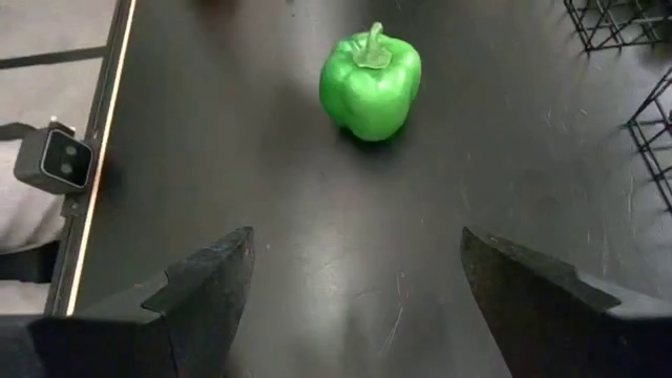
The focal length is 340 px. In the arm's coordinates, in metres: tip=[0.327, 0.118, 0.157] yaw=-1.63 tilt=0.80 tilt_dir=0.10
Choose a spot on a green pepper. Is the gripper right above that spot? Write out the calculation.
Green pepper: at (370, 78)
Where the gripper would land: (381, 301)
Gap right in the image ≈ 0.001 m
Gap up in the image ≈ 0.140 m
Image right, in the arm's axes = (cos(yaw), sin(yaw)) = (cos(-1.63), sin(-1.63)) = (-0.059, -0.998)
Image up, in the arm's axes = (-sin(yaw), cos(yaw)) = (0.998, -0.059)
Move = gap right × image right + gap up × image up = 0.001 × (-0.059, -0.998) + 0.140 × (0.998, -0.059) = (0.140, -0.009) m
New position = tip + move = (0.327, 0.118) + (0.140, -0.009) = (0.467, 0.109) m
Length of the move = √(0.140² + (-0.009)²) = 0.140 m
Lined up (within 0.02 m)? 0.140 ≥ 0.02, so no
